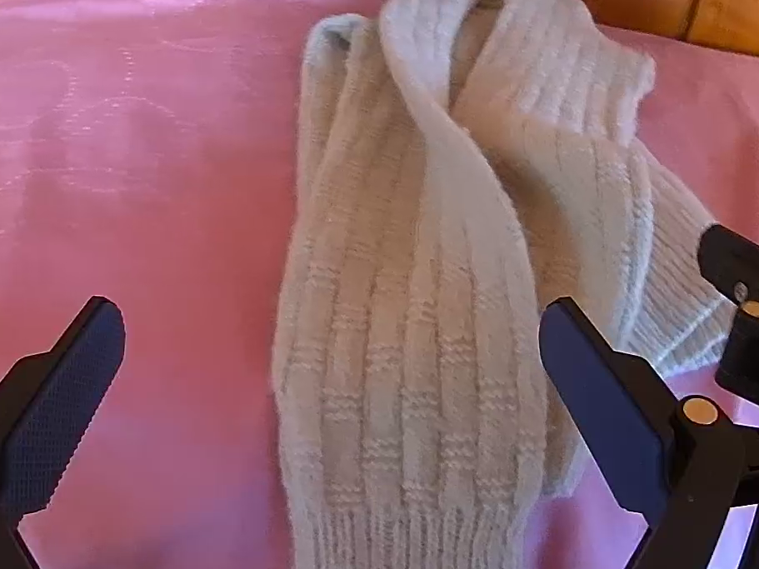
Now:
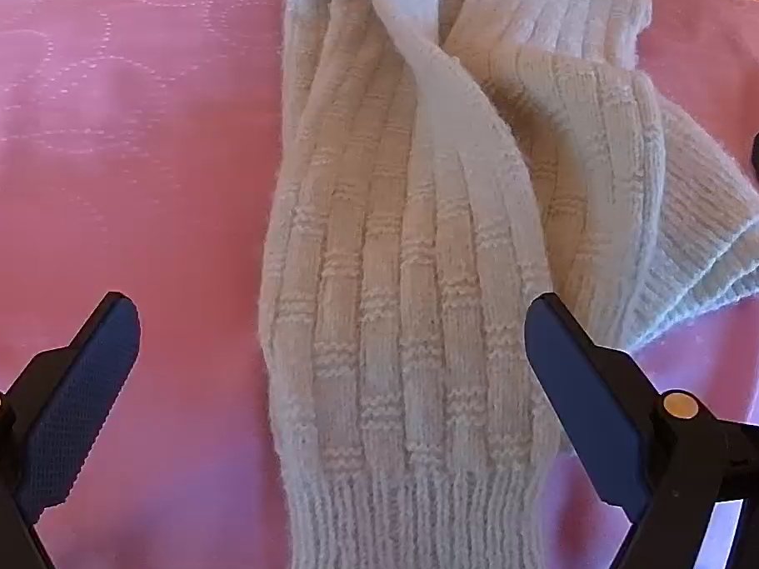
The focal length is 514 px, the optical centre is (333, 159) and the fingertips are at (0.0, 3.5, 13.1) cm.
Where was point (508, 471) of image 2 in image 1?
[493, 511]
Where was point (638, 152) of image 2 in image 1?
[628, 227]
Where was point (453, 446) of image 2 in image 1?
[445, 487]
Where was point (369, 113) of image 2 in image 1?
[380, 173]
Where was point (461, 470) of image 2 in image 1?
[450, 507]
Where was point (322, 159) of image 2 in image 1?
[335, 216]
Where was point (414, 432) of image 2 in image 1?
[410, 472]
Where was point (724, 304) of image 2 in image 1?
[703, 364]
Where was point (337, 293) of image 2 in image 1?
[347, 345]
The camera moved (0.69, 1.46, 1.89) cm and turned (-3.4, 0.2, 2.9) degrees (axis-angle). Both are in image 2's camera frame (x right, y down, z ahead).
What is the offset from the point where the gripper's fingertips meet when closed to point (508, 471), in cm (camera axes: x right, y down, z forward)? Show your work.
Same point in image 1: (493, 511)
Lens distortion: too large to triangulate
Depth by eye ≈ 14.3 cm
Right of the camera ≈ 5.9 cm
Down from the camera ≈ 10.6 cm
Offset = (right, down, depth) − fingertips = (5.9, 10.6, 14.3) − (0.0, 3.5, 13.1) = (5.9, 7.1, 1.2) cm
Between the fingers? no
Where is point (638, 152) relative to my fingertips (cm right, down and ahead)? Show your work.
Same point in image 1: (628, 227)
Lens distortion: too large to triangulate
Depth by eye ≈ 18.3 cm
Right of the camera ≈ 12.4 cm
Down from the camera ≈ -0.3 cm
Offset = (right, down, depth) − fingertips = (12.4, -0.3, 18.3) − (0.0, 3.5, 13.1) = (12.4, -3.8, 5.2) cm
Between the fingers? no
